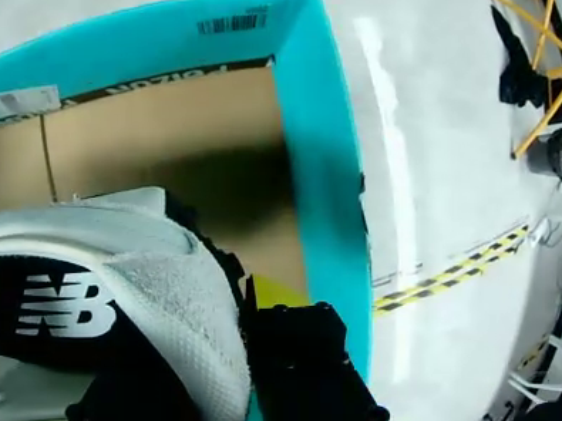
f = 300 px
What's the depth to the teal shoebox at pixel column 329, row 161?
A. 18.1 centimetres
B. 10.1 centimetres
A.
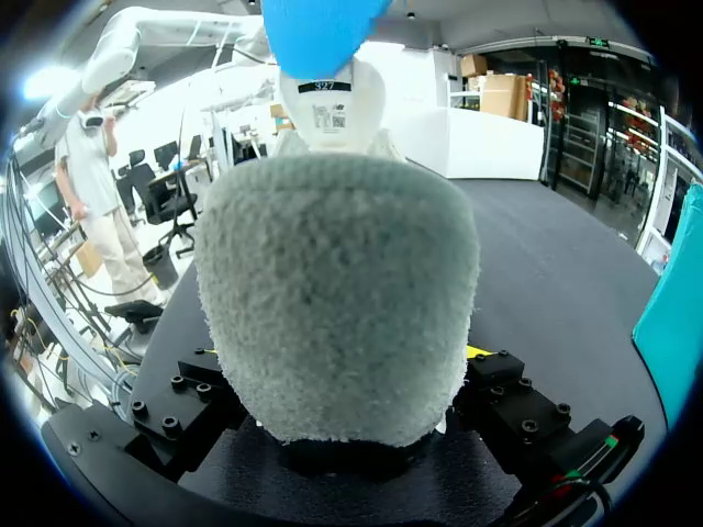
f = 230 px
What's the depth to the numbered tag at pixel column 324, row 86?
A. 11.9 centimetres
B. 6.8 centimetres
A.
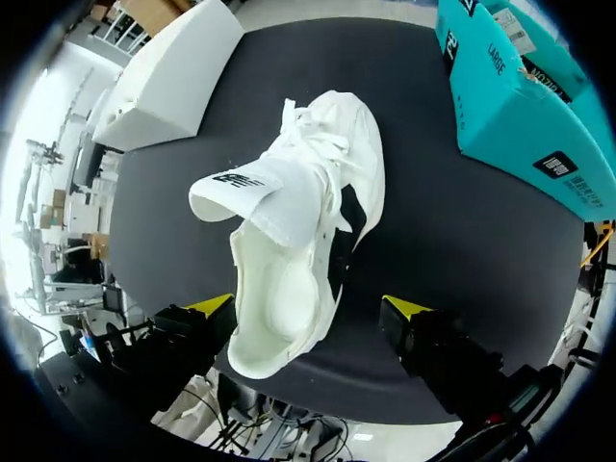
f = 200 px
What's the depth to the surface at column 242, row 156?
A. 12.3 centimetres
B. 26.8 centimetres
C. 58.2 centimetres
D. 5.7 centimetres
B.
